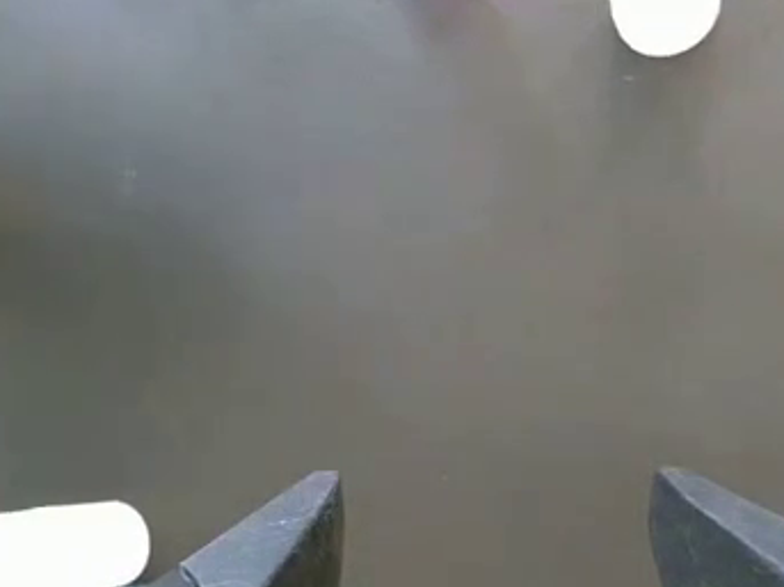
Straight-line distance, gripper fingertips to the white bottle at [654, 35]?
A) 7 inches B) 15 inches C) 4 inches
A)
